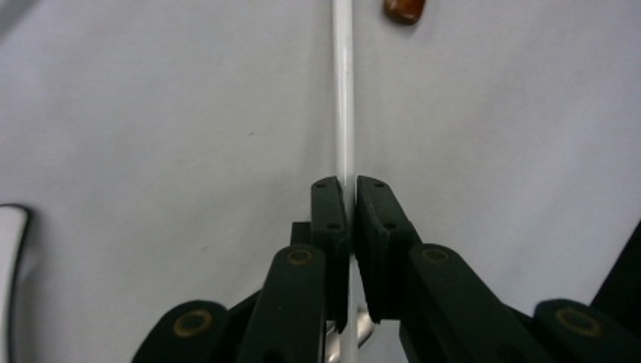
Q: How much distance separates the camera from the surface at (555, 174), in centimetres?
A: Approximately 13.9 centimetres.
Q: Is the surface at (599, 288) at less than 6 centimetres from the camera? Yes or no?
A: no
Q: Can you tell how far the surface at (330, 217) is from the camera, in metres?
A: About 0.080 metres.
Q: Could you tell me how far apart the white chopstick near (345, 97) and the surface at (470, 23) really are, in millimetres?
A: About 63 millimetres, straight-line.
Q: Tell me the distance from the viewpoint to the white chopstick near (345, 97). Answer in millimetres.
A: The depth is 124 millimetres.
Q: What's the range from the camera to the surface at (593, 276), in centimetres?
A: It's roughly 14.1 centimetres from the lens.
